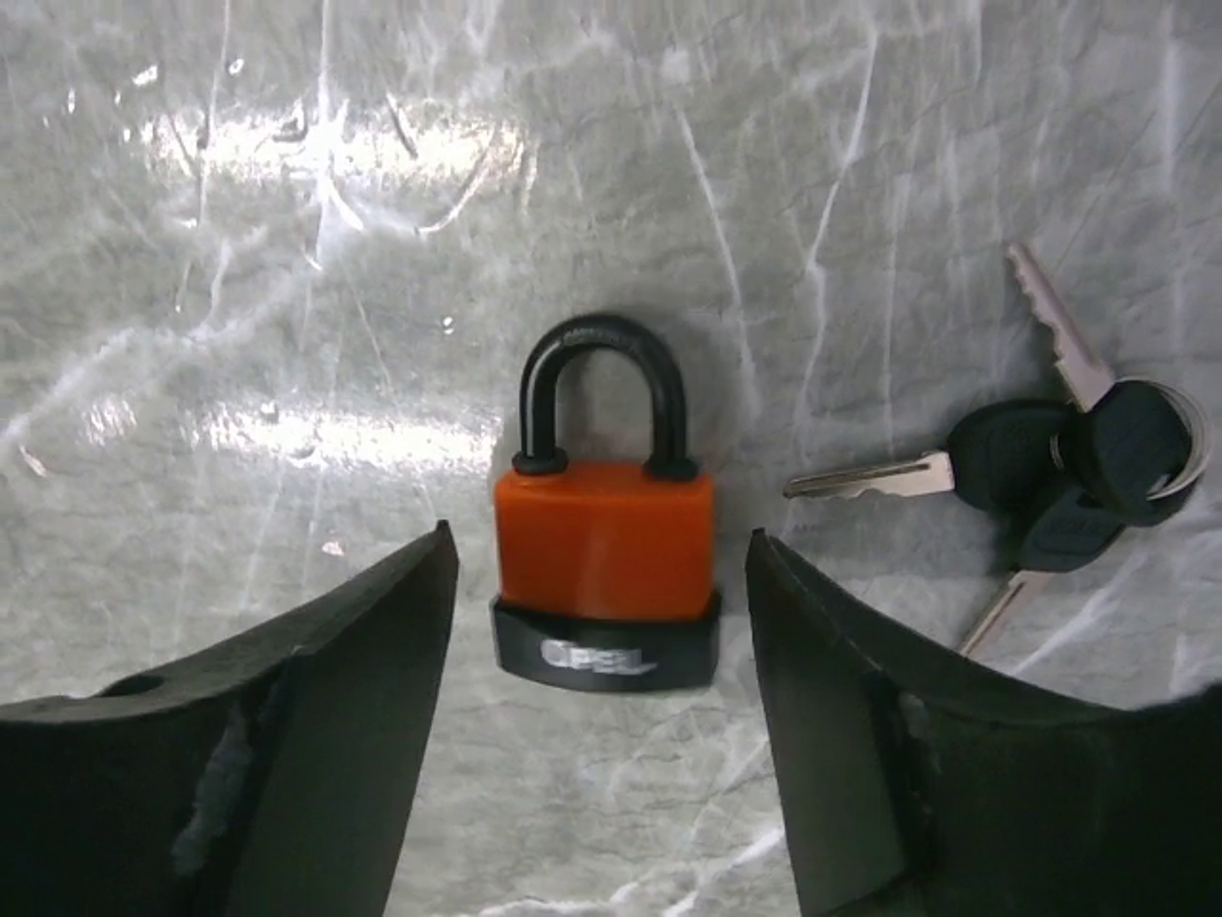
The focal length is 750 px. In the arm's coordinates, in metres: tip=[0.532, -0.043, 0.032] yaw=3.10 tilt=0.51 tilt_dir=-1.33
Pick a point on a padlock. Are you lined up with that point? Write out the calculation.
Padlock: pixel (608, 602)
Spot straight below the gripper: (598, 547)
Gap right in the image ≈ 0.003 m
Gap up in the image ≈ -0.008 m
Image right, in the arm's axes = (cos(yaw), sin(yaw)) = (cos(3.10), sin(3.10)) = (-0.999, 0.042)
Image up, in the arm's axes = (-sin(yaw), cos(yaw)) = (-0.042, -0.999)
Move = gap right × image right + gap up × image up = 0.003 × (-0.999, 0.042) + (-0.008) × (-0.042, -0.999) = (-0.003, 0.008) m
Goal = tip + move = (0.532, -0.043) + (-0.003, 0.008) = (0.529, -0.035) m
Length of the move = √((-0.003)² + 0.008²) = 0.009 m
Lined up (within 0.02 m)? 0.009 < 0.02, so yes
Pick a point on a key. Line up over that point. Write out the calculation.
Key: pixel (995, 459)
Spot straight below the gripper: (598, 547)
Gap right in the image ≈ 0.073 m
Gap up in the image ≈ 0.020 m
Image right, in the arm's axes = (cos(yaw), sin(yaw)) = (cos(3.10), sin(3.10)) = (-0.999, 0.042)
Image up, in the arm's axes = (-sin(yaw), cos(yaw)) = (-0.042, -0.999)
Move = gap right × image right + gap up × image up = 0.073 × (-0.999, 0.042) + 0.020 × (-0.042, -0.999) = (-0.074, -0.017) m
Goal = tip + move = (0.532, -0.043) + (-0.074, -0.017) = (0.458, -0.060) m
Length of the move = √((-0.074)² + (-0.017)²) = 0.076 m
Lined up already (within 0.02 m)? 0.076 ≥ 0.02, so no
